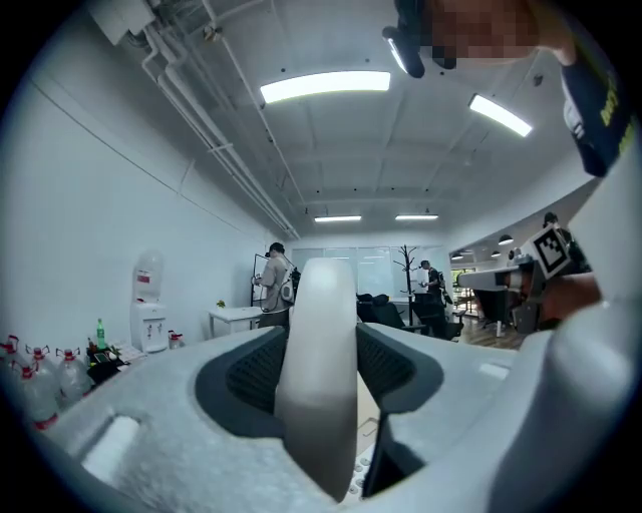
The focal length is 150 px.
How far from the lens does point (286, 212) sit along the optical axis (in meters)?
4.448

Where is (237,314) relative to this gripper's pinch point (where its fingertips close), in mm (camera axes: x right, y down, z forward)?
(-1040, 697, 1548)

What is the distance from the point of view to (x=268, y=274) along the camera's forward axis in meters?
1.676

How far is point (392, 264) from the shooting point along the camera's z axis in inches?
180.60

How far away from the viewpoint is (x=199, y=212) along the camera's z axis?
5.777 feet

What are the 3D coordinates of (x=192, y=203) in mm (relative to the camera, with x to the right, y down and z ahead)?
(-1735, -670, 1626)

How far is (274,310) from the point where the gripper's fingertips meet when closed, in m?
1.763

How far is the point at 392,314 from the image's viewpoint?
5.788 feet

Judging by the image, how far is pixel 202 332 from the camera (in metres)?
1.683

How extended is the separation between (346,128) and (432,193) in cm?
337.5

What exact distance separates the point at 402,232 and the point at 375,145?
3.086 metres

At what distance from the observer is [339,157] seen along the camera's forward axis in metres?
2.821

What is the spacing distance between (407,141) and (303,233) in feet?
13.125

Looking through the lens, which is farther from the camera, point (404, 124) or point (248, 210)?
point (248, 210)

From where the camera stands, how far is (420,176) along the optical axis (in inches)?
129.75

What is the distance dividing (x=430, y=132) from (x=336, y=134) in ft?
6.082

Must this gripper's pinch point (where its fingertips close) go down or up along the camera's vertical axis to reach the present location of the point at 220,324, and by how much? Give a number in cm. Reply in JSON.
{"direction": "down", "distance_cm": 107.1}

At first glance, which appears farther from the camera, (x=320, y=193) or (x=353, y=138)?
(x=320, y=193)

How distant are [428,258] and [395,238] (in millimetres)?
1321

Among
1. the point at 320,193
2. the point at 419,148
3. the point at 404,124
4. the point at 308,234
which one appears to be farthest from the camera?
the point at 308,234

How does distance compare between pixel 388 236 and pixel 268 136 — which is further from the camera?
pixel 388 236

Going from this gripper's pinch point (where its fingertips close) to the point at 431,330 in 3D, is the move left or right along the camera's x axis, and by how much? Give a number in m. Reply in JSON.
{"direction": "right", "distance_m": 1.468}

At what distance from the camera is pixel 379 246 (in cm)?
475.8

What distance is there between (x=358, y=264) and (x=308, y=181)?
9.438 ft

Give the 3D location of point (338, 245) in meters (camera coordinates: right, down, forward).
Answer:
(0.579, -0.250, 4.968)

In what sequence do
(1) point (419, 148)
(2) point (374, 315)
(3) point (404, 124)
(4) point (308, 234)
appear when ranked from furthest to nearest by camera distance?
1. (4) point (308, 234)
2. (1) point (419, 148)
3. (3) point (404, 124)
4. (2) point (374, 315)

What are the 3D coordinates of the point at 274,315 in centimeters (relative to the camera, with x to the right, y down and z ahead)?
(-53.9, 71.6, 164.1)
